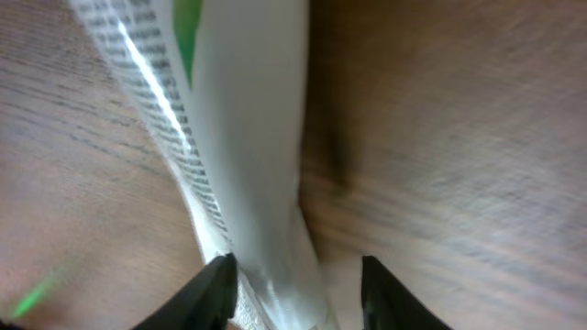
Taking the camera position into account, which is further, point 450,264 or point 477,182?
point 450,264

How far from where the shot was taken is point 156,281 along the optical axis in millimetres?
185

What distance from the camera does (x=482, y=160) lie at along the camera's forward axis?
89mm

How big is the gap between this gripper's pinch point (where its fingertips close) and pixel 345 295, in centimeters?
6.1

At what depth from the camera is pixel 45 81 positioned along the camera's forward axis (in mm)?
118

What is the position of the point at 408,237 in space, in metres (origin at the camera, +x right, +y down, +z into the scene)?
(0.044, 0.028, 0.112)

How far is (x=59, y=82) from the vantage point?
11.6 centimetres

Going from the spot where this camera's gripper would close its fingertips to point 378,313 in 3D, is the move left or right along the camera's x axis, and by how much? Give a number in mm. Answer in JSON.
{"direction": "right", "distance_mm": 22}

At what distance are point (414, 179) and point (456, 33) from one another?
0.045 metres

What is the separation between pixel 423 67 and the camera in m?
0.079

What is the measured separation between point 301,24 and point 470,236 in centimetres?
9.1

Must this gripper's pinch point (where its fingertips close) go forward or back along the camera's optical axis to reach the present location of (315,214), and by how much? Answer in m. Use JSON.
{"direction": "forward", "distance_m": 0.023}

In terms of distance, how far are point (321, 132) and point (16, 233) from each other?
228 mm

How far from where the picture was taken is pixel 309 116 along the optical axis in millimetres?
96

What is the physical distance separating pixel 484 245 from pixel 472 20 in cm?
7.6

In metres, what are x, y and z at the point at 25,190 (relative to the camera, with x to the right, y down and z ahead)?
(-0.150, 0.015, 0.166)

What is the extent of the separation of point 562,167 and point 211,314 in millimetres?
105

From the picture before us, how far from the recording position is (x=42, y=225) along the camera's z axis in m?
0.184

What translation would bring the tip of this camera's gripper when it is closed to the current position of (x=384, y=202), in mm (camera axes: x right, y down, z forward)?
(34, -21, 11)

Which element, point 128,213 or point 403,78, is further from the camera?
point 128,213

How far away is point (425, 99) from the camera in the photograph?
3.30 inches

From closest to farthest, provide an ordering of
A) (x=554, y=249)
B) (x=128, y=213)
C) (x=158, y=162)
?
(x=554, y=249) < (x=158, y=162) < (x=128, y=213)

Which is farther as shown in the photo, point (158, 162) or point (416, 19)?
point (158, 162)

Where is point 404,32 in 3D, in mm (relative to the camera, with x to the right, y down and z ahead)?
(29, -34, 76)

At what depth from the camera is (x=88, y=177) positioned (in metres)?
0.144

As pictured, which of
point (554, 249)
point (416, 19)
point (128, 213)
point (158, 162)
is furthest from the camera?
point (128, 213)

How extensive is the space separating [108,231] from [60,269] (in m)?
0.089
